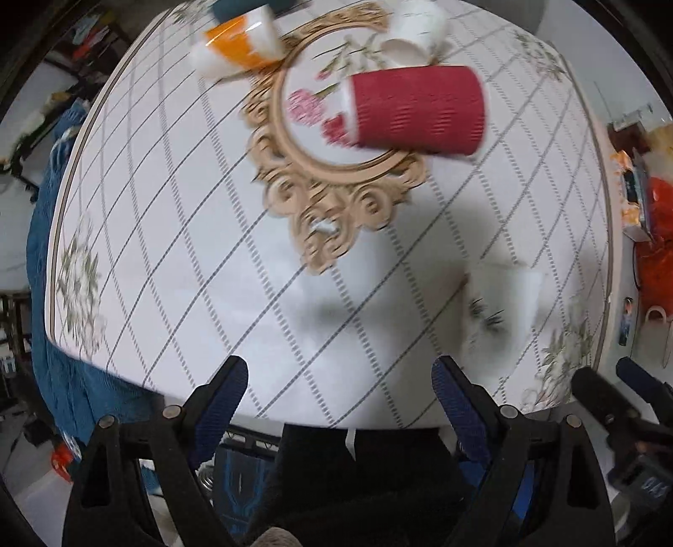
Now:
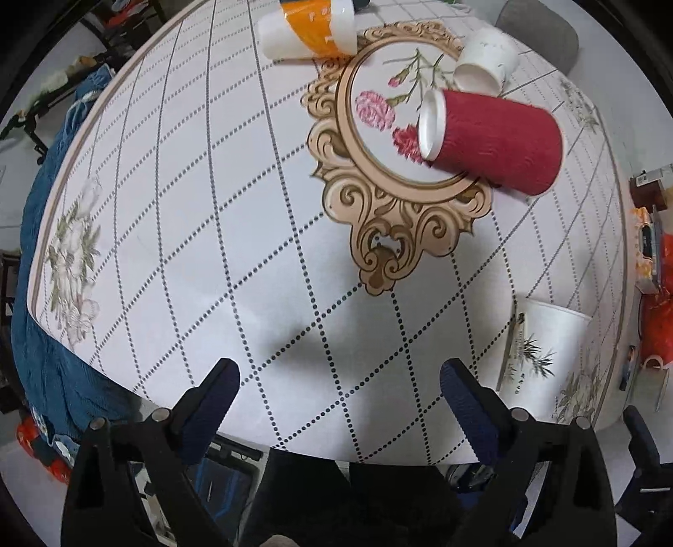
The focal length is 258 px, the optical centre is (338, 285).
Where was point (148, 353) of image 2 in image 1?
[149, 350]
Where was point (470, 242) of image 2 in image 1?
[408, 211]
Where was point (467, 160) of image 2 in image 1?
[385, 135]
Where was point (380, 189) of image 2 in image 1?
[314, 179]
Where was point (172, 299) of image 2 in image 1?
[161, 302]
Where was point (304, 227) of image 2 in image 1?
[252, 225]
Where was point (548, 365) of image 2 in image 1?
[500, 324]
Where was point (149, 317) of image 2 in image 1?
[146, 320]
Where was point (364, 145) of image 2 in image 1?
[297, 142]
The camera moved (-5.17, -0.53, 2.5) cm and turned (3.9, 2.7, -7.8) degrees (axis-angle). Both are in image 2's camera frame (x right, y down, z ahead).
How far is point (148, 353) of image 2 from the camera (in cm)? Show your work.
Same point in image 1: (149, 350)
Lens distortion: too large to triangulate
Estimated depth ≈ 17.0 cm
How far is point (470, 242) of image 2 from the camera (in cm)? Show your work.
Same point in image 1: (408, 211)
Lens distortion: too large to triangulate
Estimated depth ≈ 19.2 cm
